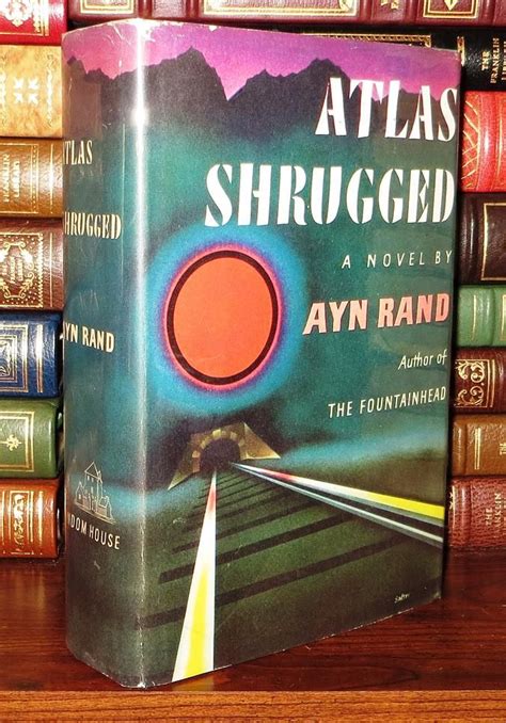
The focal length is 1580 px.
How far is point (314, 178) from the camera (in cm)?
54.5
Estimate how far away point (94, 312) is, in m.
0.537
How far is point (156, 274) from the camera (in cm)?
51.7
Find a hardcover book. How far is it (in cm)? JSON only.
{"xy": [250, 340], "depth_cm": 54.0}
